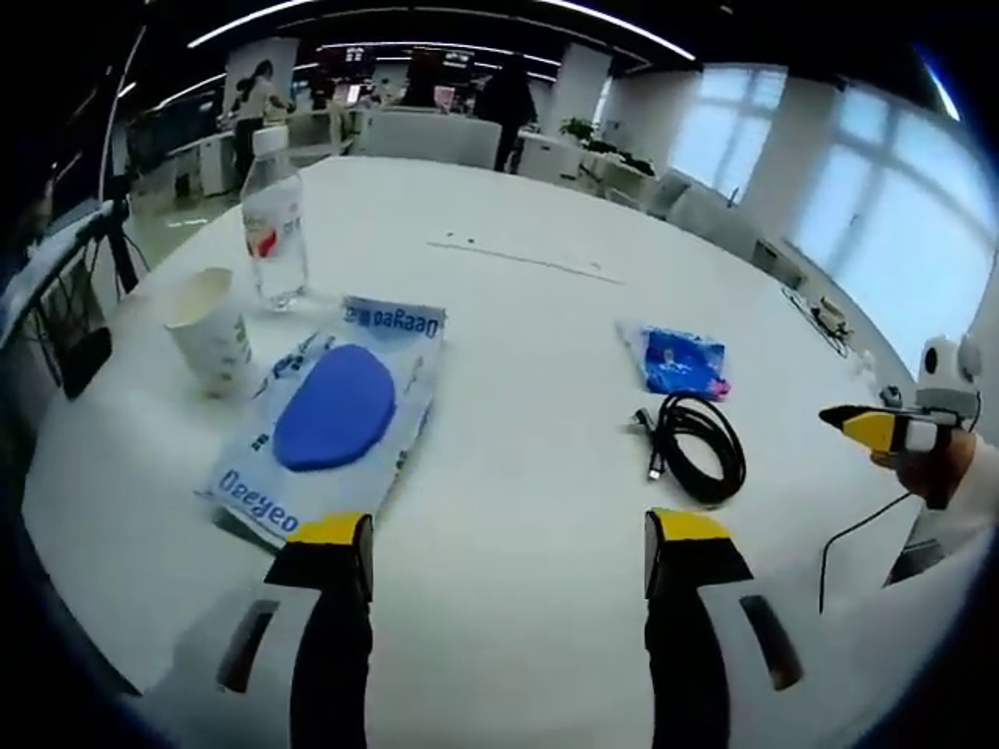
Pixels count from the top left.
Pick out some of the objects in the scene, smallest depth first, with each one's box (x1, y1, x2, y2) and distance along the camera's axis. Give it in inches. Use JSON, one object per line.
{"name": "white blue plastic package", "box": [197, 296, 446, 548], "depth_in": 5.6}
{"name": "clear plastic bottle", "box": [242, 126, 309, 311], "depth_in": 7.3}
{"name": "blue oval object", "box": [273, 345, 396, 471], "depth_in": 8.1}
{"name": "coiled black cable", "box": [634, 393, 746, 507], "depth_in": 10.7}
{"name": "white blue plastic package", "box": [617, 321, 731, 401], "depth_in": 13.4}
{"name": "green potted plant", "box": [560, 117, 595, 145], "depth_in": 108.8}

